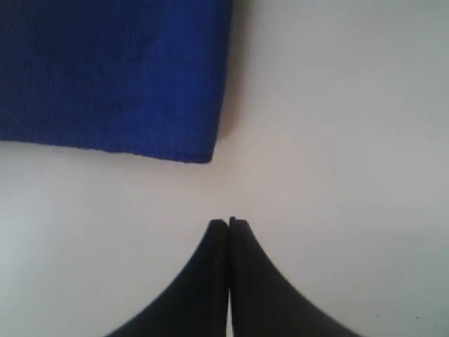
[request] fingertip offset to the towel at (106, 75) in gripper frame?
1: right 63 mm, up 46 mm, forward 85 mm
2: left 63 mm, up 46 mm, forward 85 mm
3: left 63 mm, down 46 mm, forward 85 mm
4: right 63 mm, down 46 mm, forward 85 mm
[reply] 2
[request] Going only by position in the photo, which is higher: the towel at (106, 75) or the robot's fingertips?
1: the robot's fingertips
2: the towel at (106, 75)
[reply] 2
